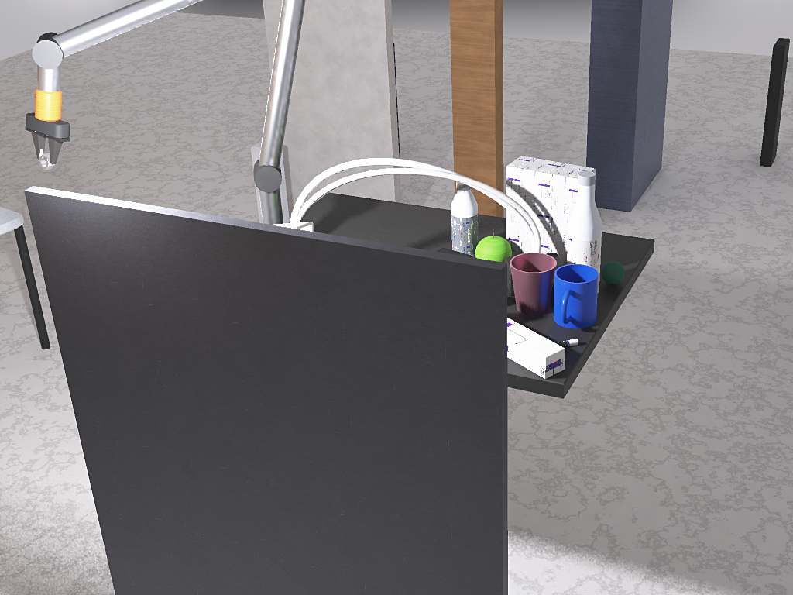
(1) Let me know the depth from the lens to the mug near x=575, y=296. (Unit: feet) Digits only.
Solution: 6.2
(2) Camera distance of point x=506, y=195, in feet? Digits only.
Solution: 6.6
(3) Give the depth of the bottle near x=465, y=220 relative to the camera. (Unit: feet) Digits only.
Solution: 6.9
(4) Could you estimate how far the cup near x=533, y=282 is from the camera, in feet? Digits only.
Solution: 6.3
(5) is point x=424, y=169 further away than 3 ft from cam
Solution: Yep
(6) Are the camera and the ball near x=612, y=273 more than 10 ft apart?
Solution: Nope
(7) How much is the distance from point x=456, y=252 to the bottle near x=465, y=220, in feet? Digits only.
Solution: 0.2
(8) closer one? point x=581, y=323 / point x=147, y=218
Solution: point x=147, y=218
